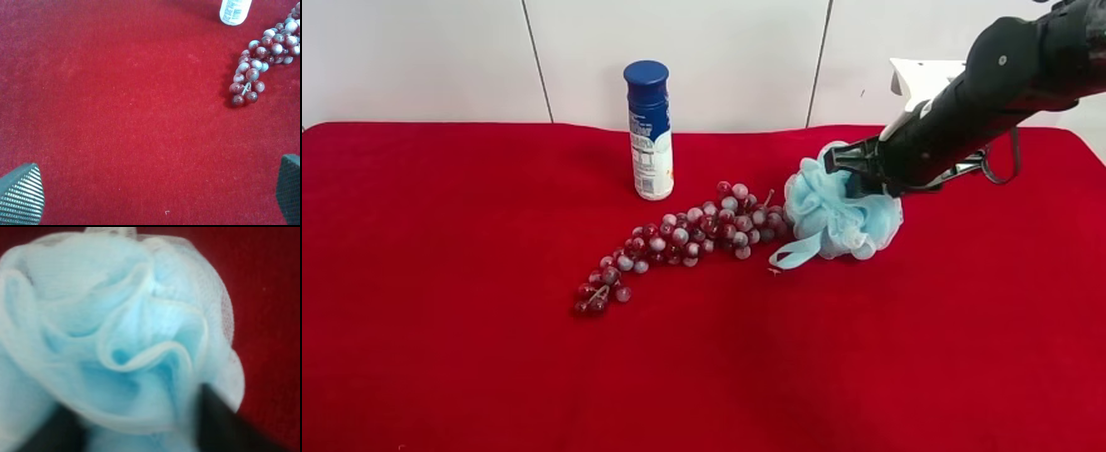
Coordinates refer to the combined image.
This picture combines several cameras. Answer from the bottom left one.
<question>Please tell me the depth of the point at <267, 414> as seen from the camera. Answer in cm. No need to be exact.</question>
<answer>19</answer>
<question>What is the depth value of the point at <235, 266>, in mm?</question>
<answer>192</answer>
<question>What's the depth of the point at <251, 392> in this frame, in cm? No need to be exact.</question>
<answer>19</answer>
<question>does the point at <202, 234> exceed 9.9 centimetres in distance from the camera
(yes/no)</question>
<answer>yes</answer>
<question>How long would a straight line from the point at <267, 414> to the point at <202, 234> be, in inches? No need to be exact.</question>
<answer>5</answer>
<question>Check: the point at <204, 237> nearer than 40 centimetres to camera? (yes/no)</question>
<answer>yes</answer>
